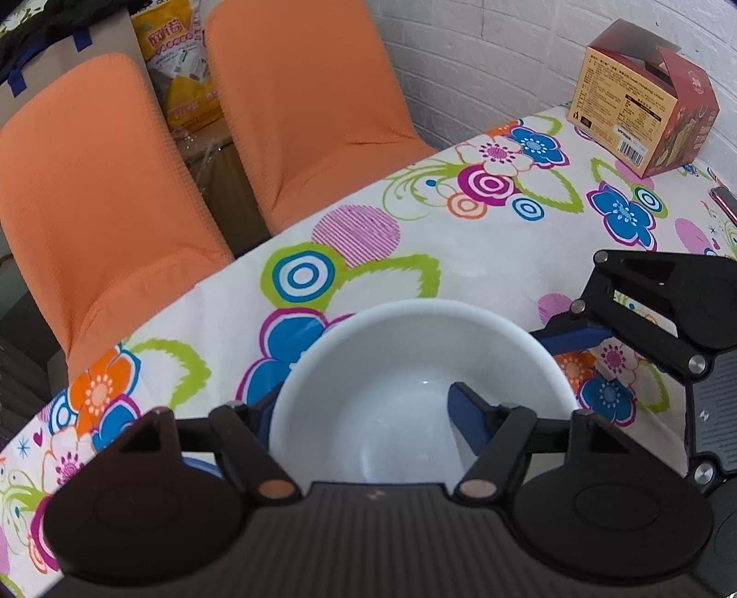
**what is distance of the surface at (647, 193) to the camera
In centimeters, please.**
Approximately 26.6 cm.

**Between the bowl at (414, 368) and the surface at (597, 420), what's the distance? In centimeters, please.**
Around 8.1 cm, point to point.

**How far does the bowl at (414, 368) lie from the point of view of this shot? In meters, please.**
0.146 m, roughly.

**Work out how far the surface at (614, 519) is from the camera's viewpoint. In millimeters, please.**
42 mm.

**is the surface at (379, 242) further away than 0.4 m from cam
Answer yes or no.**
no

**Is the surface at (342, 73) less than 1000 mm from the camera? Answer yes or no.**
yes

